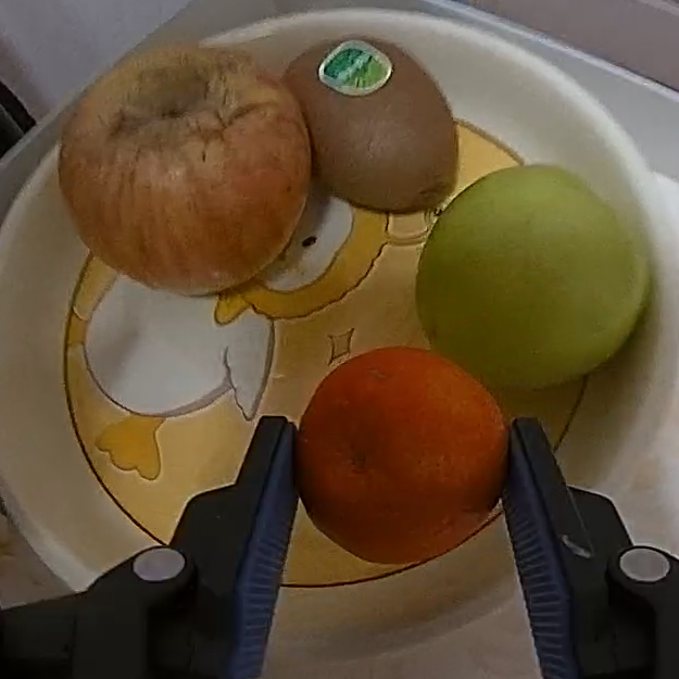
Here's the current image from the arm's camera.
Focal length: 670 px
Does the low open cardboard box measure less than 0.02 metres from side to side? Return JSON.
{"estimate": null}
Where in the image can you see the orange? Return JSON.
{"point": [399, 450]}
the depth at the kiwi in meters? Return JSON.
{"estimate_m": 0.185}
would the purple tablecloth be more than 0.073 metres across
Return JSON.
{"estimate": null}
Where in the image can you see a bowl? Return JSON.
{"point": [8, 312]}
